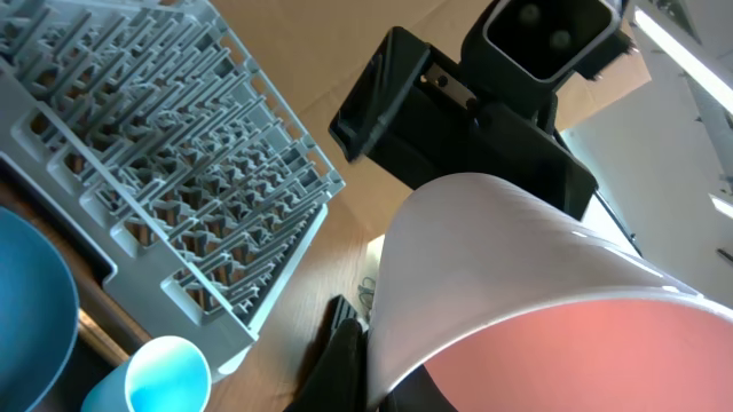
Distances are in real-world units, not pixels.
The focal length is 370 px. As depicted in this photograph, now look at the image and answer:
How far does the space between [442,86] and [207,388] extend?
32.4 centimetres

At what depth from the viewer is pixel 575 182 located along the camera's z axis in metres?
0.182

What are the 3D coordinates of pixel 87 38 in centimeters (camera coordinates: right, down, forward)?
(-39.1, -23.3, 51.1)

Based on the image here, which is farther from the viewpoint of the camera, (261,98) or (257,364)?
(261,98)

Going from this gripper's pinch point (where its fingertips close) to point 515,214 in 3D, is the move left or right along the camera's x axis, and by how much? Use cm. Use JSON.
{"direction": "right", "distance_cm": 3.4}

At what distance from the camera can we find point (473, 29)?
0.602 feet

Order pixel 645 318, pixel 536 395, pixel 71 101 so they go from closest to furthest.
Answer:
pixel 645 318 → pixel 536 395 → pixel 71 101

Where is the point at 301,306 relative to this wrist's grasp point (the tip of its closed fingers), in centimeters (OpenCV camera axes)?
(-11.7, 14.0, 55.3)

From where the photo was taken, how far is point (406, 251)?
0.302 ft

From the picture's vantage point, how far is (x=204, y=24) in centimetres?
71.8

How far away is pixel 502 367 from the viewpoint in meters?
0.110

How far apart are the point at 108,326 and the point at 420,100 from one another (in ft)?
1.222

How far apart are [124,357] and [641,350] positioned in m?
0.425

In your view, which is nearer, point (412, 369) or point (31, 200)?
point (412, 369)

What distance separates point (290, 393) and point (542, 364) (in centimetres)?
50.1

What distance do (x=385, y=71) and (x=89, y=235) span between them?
35.6 centimetres

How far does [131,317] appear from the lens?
39.1 cm

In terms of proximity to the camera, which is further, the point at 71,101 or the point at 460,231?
the point at 71,101

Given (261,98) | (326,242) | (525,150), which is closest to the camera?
(525,150)

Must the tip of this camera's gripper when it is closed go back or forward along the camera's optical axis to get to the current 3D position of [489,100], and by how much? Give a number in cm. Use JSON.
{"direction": "forward", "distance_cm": 10.0}

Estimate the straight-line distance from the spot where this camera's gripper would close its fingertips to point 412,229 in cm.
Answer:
3.1

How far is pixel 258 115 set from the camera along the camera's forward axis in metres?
0.760

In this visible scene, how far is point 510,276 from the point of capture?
61mm

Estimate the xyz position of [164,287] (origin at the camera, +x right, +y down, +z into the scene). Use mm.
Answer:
(-210, 84, 379)

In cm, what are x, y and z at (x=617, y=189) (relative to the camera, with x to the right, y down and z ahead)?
(244.9, -16.7, 363.7)

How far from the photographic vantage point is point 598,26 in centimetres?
15.8

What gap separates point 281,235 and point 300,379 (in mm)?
233
